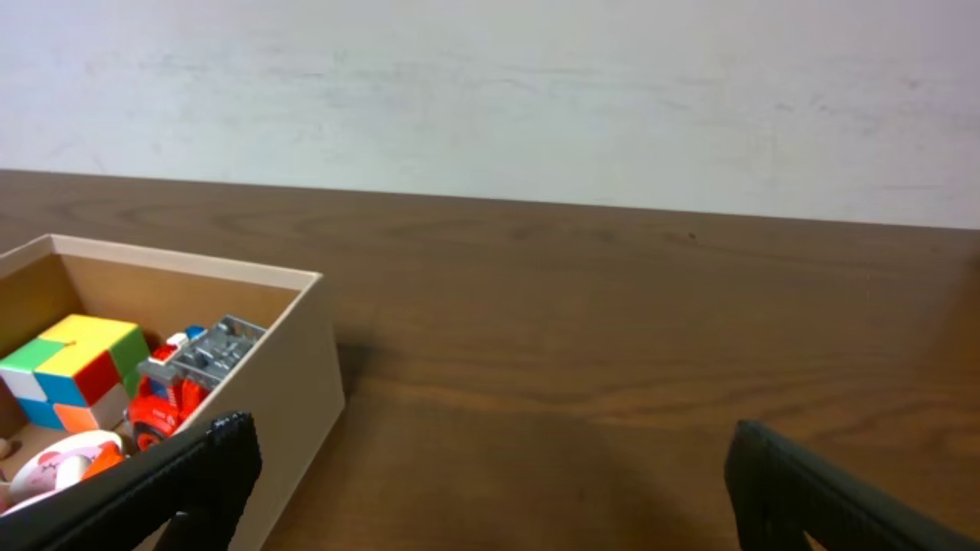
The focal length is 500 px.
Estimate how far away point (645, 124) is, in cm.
54.3
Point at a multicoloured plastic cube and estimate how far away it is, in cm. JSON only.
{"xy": [69, 372], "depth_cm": 27.1}
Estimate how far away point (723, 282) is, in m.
0.467
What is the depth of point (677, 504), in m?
0.272
